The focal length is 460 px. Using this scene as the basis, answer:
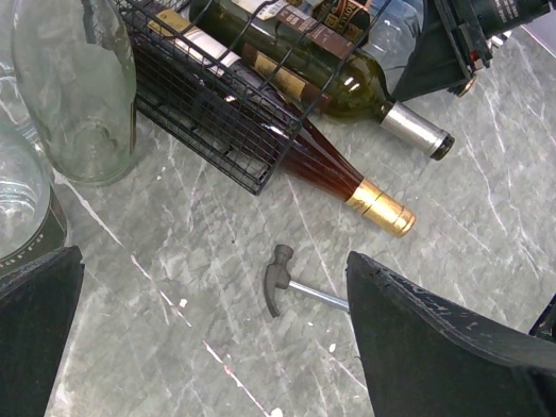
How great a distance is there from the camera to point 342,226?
0.474 metres

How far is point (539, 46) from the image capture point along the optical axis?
652mm

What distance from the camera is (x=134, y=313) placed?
1.270ft

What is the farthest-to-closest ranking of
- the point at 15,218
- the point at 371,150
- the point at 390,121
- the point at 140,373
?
the point at 371,150 > the point at 390,121 > the point at 140,373 > the point at 15,218

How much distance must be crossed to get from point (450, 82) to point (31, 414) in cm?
48.1

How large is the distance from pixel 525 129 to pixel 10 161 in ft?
1.878

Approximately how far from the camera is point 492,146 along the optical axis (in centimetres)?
56.6

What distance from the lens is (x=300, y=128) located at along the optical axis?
41.2 cm

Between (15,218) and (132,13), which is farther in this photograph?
(132,13)

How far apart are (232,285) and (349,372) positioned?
0.132 m

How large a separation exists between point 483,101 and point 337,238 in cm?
27.8

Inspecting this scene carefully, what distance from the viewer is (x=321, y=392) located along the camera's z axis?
16.20 inches

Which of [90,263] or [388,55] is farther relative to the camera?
[388,55]

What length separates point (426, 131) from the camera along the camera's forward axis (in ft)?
1.497

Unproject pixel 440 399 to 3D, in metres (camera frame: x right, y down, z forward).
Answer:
(0.029, 0.035, 0.087)

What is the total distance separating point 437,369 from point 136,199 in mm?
373

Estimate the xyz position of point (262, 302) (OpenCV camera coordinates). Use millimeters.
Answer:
(-16, 86, 423)

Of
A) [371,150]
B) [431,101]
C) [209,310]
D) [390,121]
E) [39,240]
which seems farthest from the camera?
[431,101]

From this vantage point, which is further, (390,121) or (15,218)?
(390,121)

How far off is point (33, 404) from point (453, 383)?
0.097m

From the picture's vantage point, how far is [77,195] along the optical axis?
40.7cm

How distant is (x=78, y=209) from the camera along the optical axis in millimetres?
403

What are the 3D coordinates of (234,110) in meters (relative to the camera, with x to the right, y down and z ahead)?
(-0.040, -0.087, 0.406)
